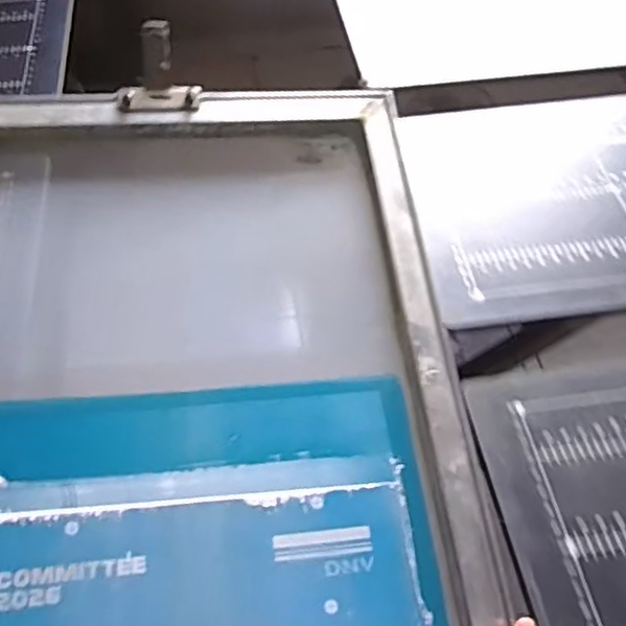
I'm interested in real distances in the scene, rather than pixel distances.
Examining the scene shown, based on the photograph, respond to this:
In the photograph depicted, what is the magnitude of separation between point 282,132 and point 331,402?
298mm

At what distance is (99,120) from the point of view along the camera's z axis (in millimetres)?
678

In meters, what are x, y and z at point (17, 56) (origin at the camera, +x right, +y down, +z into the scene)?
(-0.536, -0.462, 1.213)

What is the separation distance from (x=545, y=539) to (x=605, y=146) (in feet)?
2.197

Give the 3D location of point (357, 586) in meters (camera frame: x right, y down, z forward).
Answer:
(0.035, 0.223, 0.569)

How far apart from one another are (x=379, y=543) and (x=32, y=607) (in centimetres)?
27.9

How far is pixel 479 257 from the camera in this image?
3.169ft

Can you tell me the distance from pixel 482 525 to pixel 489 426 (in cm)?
23.7

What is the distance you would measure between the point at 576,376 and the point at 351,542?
1.415 ft

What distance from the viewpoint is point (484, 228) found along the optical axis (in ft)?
3.294

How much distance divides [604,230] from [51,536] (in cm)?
83.2

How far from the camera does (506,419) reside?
2.668 feet

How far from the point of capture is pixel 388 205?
691 millimetres

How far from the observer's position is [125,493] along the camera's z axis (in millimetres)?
569

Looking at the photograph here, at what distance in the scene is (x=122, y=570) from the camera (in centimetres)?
54.5

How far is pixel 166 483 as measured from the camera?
1.888 feet

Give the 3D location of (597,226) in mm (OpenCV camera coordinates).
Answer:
(407, -125, 1011)

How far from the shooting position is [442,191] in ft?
3.402
